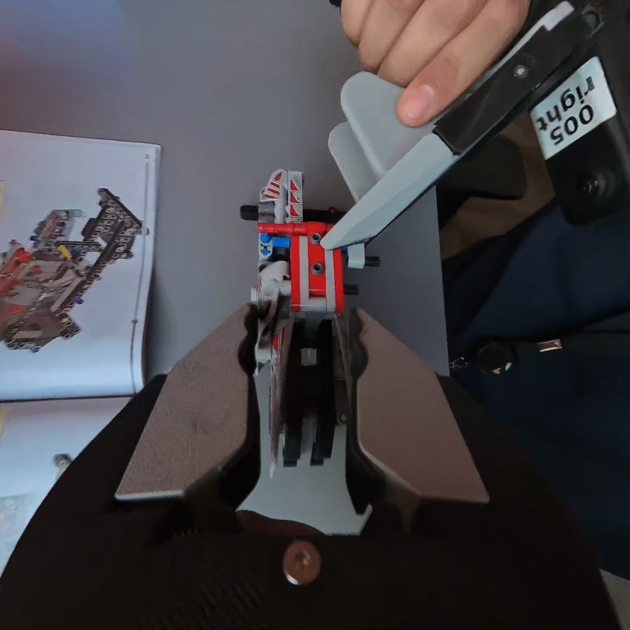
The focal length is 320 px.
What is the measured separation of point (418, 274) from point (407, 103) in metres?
0.147

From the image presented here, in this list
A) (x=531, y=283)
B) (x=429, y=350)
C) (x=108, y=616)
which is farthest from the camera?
(x=531, y=283)

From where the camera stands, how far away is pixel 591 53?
0.566 feet

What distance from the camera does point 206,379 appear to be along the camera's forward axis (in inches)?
3.50

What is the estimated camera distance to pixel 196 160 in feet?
0.858

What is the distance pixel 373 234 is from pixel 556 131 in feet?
0.438

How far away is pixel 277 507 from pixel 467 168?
0.445 metres

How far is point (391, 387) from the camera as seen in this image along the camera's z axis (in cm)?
8.8

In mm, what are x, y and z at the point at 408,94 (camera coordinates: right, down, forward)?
(40, -95, 150)

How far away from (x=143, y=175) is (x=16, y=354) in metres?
0.151

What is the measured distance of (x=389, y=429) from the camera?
2.96 inches

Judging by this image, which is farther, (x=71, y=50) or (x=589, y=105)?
(x=71, y=50)

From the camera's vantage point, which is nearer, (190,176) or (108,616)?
(108,616)

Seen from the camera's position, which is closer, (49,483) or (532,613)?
(532,613)

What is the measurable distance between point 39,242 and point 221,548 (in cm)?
25.2

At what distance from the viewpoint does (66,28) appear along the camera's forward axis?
272 mm

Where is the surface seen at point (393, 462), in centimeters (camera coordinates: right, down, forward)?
(1.7, 3.2, 6.7)

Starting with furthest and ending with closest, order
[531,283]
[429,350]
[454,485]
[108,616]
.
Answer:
[531,283], [429,350], [454,485], [108,616]

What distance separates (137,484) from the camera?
0.061 meters

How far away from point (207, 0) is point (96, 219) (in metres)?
0.244

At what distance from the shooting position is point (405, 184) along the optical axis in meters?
0.144

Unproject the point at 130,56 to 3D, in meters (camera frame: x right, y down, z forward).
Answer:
(-0.153, -0.211, 0.278)

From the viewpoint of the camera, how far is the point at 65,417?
0.173m
